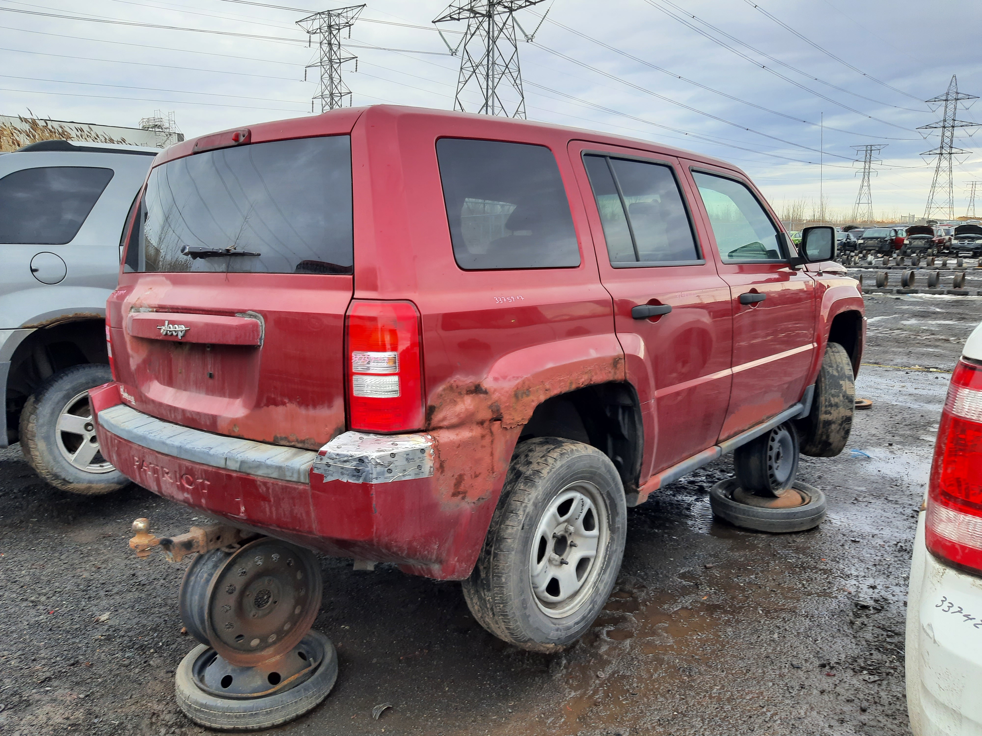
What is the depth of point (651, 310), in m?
2.622
